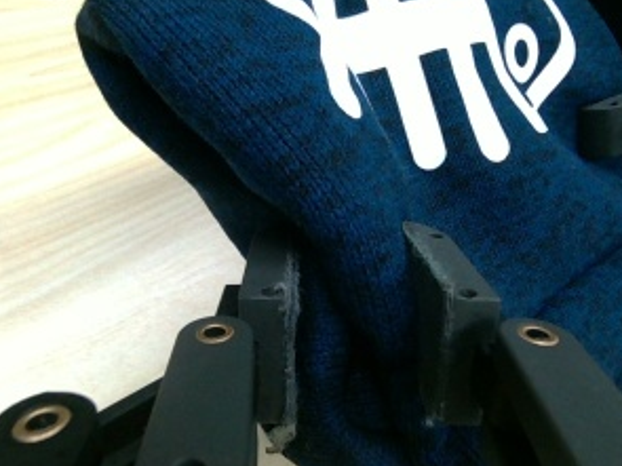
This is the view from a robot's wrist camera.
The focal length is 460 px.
The camera sees the spot at (251, 380) at a depth of 6.1 cm.
Relative to the camera, the spot at (87, 251) sits at a depth of 21.7 cm.
The distance from the camera to the spot at (359, 201) is 8.7 cm.
The distance separating the spot at (76, 104) and the spot at (578, 346) is roughly 28.5 cm.
Between the spot at (43, 17) and the spot at (251, 380), the distance is 33.7 cm.
The z-distance from the camera to the spot at (298, 386) is 8.9 cm.
